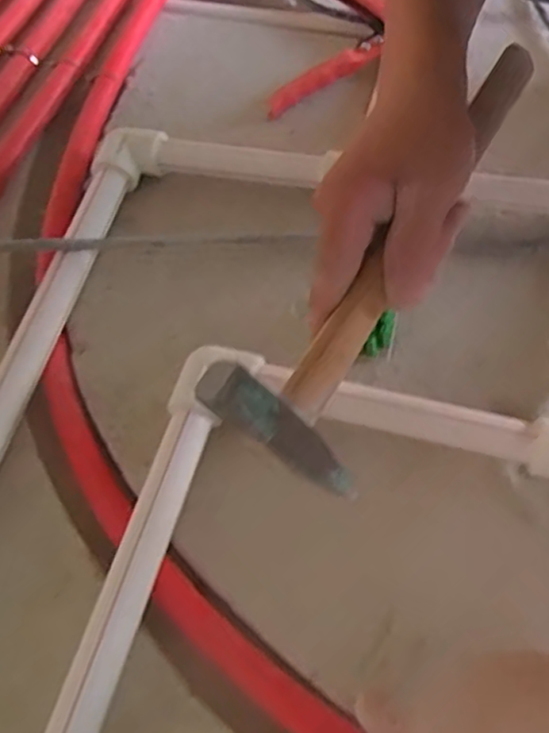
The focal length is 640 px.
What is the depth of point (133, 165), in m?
0.494
